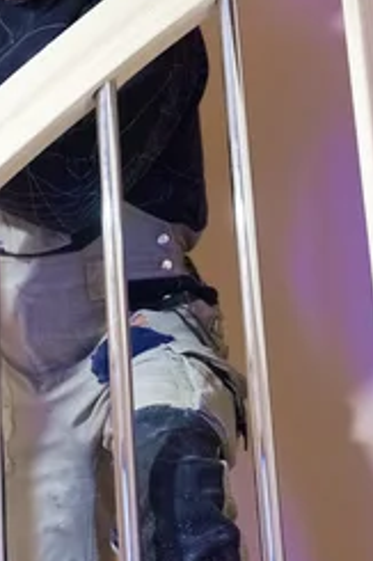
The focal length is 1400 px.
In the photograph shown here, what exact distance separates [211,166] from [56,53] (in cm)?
103

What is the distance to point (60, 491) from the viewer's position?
1.45 metres

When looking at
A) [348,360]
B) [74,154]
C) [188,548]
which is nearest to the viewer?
[188,548]

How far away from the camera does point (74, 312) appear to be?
148 centimetres

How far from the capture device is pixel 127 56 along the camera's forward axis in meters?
0.99

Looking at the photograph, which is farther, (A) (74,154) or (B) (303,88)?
(B) (303,88)

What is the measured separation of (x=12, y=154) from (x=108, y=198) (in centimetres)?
8

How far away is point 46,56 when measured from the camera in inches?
39.1

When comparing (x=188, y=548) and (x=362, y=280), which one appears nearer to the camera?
(x=188, y=548)

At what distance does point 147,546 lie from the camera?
1162mm

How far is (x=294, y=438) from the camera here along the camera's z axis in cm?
189

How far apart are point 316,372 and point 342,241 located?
182 millimetres

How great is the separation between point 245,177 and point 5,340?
0.58 m

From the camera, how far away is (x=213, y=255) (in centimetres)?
196

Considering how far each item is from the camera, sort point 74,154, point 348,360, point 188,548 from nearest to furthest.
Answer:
point 188,548 → point 74,154 → point 348,360

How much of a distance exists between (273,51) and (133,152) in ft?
2.07

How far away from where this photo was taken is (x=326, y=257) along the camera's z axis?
6.31ft

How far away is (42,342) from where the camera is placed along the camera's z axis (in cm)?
147

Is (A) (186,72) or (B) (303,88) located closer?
(A) (186,72)

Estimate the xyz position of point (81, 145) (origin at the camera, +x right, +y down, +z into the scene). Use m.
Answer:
(-0.11, -0.14, 1.44)

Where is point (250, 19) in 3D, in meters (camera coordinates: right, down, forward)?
(0.09, -0.38, 2.03)

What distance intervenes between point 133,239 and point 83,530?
30 cm

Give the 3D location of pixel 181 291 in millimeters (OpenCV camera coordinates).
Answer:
(-5, 11, 1409)
